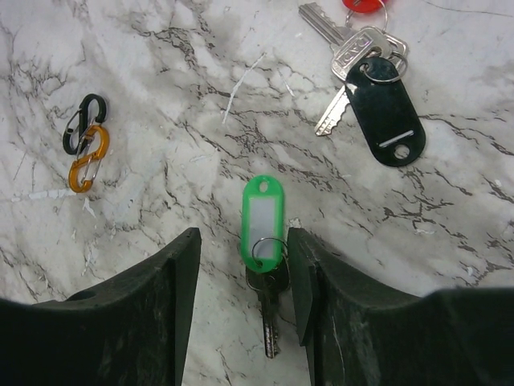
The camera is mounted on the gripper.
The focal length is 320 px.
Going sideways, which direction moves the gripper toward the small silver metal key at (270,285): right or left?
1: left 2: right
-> 2
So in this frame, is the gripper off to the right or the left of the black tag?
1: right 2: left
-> 2
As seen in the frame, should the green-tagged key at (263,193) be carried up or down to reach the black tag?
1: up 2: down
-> 1
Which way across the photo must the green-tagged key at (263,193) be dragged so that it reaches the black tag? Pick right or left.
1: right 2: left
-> 1
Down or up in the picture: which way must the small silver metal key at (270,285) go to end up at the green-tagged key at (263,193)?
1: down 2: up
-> 2
